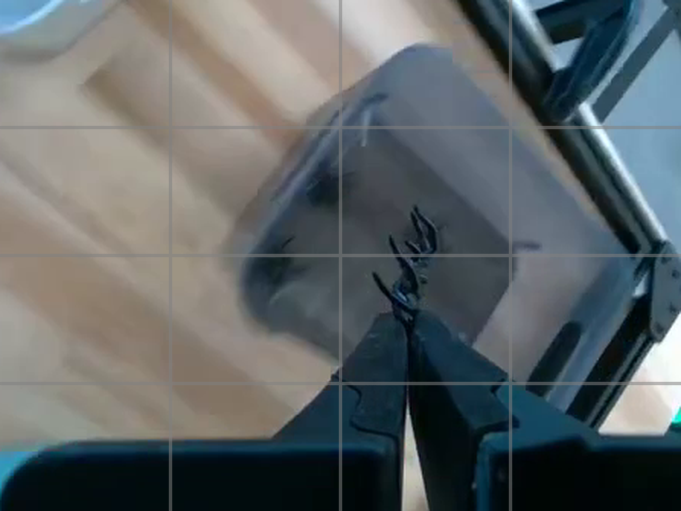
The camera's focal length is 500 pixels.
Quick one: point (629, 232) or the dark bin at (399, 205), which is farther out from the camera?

point (629, 232)

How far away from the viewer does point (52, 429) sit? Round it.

roughly 10 inches

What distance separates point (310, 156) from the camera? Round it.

roughly 11 inches

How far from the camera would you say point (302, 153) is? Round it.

roughly 11 inches

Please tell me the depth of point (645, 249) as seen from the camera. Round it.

roughly 14 inches

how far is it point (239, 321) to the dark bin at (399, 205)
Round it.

roughly 5 inches

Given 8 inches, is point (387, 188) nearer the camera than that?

no

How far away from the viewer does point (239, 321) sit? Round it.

roughly 11 inches

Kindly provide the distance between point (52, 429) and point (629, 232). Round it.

roughly 15 inches

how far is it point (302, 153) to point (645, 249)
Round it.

roughly 11 inches

